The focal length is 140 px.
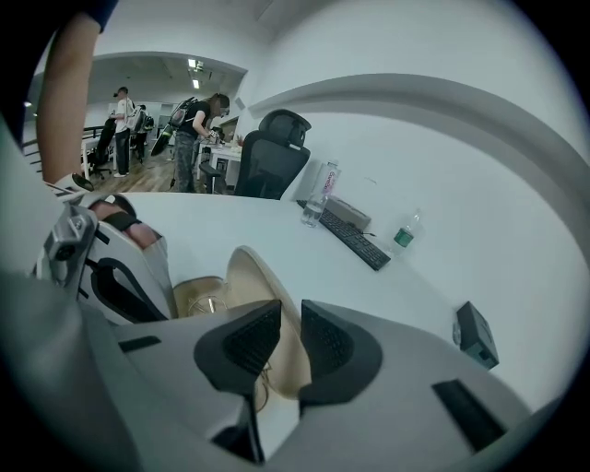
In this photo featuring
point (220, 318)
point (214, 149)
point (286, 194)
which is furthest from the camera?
point (214, 149)

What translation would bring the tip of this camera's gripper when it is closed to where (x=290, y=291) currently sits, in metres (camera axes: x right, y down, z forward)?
(0.001, 0.051, 0.128)

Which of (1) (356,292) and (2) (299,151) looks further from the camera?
(2) (299,151)

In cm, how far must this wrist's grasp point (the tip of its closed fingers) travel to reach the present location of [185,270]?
19.1

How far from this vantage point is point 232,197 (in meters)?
0.458

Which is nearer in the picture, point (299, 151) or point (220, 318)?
point (220, 318)

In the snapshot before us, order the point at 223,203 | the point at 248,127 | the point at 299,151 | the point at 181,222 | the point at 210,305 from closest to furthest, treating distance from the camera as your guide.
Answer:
the point at 210,305, the point at 181,222, the point at 223,203, the point at 299,151, the point at 248,127

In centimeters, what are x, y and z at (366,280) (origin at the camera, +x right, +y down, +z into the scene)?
(18.5, 12.3, 32.3)

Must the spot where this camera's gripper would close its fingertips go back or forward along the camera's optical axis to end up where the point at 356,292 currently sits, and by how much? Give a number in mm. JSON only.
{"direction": "forward", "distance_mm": 172}

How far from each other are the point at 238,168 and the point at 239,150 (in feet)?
1.914

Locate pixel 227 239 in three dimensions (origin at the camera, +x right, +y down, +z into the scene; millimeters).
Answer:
(-148, 14, 288)

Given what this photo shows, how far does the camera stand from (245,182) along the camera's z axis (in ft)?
2.380

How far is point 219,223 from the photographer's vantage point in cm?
32.1

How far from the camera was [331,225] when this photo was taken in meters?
0.506

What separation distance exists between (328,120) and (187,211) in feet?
3.292

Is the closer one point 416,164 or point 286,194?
point 416,164

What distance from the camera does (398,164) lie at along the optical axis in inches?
19.97

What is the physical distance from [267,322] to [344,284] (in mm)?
247

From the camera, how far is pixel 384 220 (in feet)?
1.930

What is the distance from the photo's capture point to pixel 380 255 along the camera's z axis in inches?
16.69

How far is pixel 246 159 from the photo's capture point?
0.613 m

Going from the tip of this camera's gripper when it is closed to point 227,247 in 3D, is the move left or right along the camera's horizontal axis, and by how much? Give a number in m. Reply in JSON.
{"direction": "left", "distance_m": 0.131}

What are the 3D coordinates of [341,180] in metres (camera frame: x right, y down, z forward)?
(0.277, -0.310, 0.766)

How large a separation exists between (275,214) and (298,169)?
1.906 ft

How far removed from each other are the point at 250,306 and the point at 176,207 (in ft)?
1.218

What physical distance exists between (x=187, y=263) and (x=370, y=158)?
0.830 metres

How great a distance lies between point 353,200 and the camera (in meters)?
0.715
